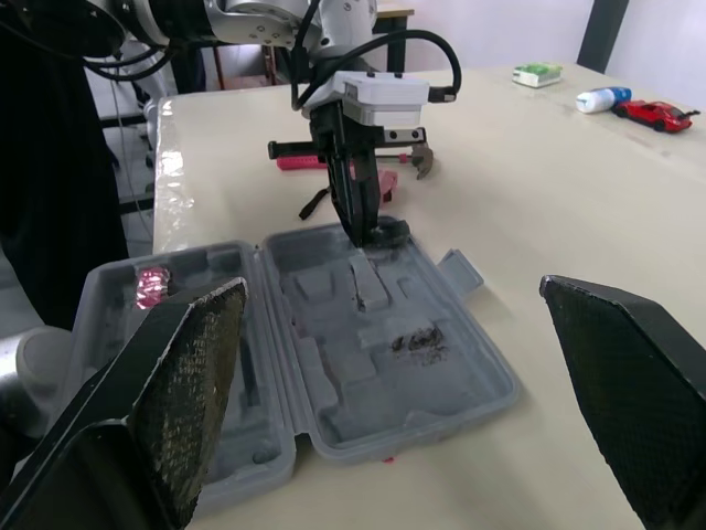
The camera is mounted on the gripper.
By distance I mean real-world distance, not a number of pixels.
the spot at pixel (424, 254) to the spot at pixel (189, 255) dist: 18.1 centimeters.
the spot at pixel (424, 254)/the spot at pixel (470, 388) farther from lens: The spot at pixel (424, 254).
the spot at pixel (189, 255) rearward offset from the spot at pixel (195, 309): 25.6 centimeters.
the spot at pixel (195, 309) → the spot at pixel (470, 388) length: 21.1 centimeters.
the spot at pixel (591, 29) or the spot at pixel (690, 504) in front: The spot at pixel (690, 504).
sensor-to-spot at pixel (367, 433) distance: 22.9 centimeters.
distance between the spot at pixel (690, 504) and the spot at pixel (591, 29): 111.5 centimeters.
